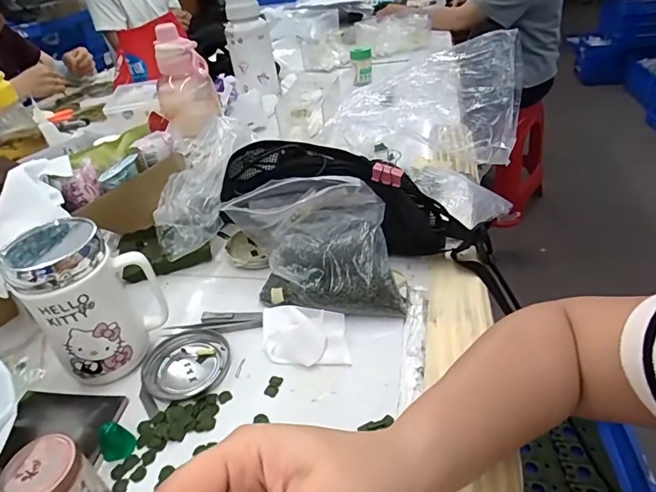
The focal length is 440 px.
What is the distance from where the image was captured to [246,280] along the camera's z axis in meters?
0.51

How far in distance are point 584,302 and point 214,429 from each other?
1.006 ft

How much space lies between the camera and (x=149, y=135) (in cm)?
62.2

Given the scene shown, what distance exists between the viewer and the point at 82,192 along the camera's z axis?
0.54 m

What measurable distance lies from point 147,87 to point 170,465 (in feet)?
2.67

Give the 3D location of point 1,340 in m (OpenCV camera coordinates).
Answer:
(-0.336, 0.097, 0.450)

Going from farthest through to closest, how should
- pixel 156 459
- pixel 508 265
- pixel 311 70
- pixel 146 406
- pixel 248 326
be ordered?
pixel 508 265, pixel 311 70, pixel 248 326, pixel 146 406, pixel 156 459

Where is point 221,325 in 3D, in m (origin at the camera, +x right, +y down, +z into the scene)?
(-0.106, 0.080, 0.439)

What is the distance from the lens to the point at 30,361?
0.43 metres

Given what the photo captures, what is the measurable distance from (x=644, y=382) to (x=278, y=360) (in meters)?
0.27

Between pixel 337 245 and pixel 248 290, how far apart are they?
0.12 meters

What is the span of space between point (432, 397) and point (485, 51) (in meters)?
0.51

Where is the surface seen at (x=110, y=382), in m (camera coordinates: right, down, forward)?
(-0.197, 0.124, 0.398)

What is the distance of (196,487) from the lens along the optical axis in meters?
0.18

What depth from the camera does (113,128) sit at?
0.87 metres

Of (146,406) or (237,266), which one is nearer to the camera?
(146,406)

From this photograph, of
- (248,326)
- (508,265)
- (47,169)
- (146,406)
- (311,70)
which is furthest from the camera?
(508,265)

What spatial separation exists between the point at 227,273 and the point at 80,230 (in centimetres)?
18.2

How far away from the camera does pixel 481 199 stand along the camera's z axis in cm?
57.6

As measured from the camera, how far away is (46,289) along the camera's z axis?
0.34 metres

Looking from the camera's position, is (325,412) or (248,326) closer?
(325,412)

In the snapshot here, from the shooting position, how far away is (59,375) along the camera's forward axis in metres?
0.41

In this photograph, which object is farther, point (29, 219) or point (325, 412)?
point (29, 219)
